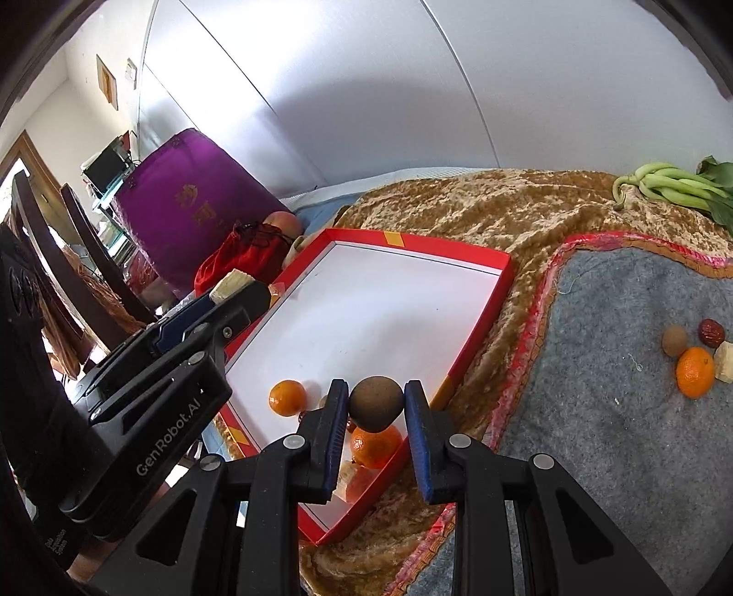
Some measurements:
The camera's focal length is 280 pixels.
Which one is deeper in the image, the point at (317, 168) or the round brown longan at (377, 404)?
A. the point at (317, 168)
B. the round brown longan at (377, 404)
A
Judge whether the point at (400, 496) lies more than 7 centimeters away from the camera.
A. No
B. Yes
B
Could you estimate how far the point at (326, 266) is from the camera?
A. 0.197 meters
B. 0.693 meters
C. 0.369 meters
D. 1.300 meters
C
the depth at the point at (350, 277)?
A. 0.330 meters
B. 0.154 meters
A
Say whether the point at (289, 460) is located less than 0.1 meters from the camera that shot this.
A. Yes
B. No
A
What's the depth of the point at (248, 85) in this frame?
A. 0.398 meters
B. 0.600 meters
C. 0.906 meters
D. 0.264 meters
A
